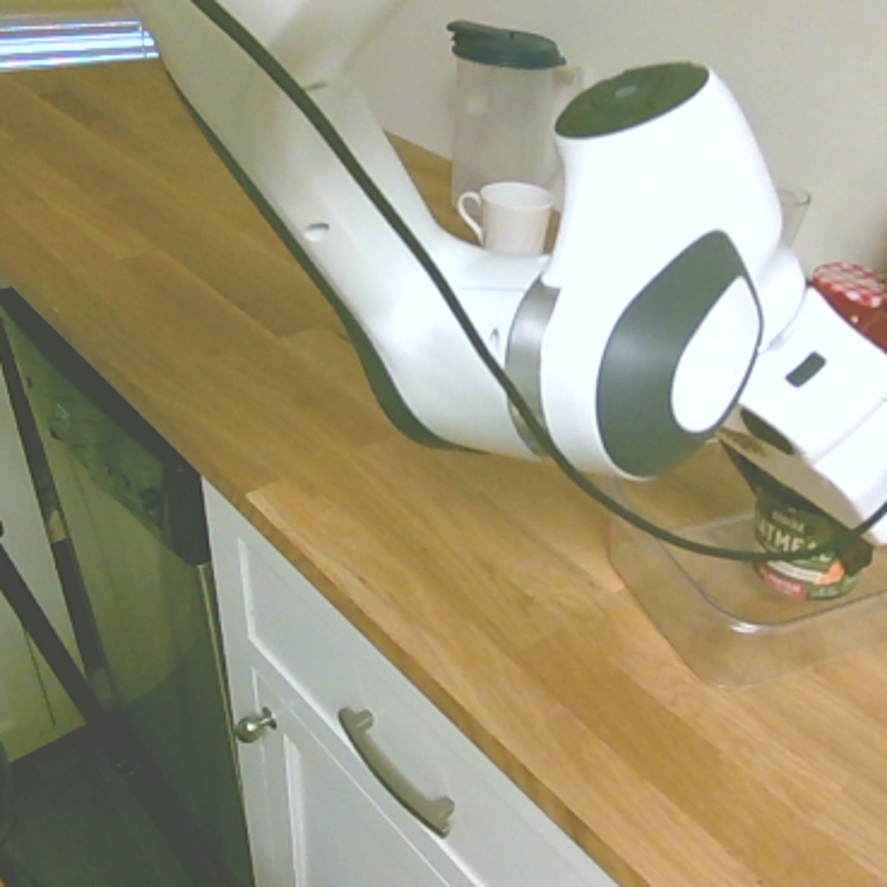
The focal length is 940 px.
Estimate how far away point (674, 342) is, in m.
0.363
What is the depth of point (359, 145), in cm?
37.8
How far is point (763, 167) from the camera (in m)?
0.408
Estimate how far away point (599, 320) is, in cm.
36.5
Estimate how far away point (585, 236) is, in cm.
37.9
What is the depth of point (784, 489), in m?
0.643
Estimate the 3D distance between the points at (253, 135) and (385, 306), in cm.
11.0
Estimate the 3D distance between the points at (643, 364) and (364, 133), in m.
0.147
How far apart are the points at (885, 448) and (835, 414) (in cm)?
3.7
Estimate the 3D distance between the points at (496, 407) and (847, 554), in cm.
28.5
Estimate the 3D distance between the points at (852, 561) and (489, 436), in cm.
28.0
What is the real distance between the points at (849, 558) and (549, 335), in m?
0.302
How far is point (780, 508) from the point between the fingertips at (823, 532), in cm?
3.5
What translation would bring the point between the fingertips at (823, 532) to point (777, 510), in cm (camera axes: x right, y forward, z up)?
-2.5, 2.0, 1.4
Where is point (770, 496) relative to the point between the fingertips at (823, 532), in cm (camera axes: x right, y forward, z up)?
-3.3, 0.8, 2.4
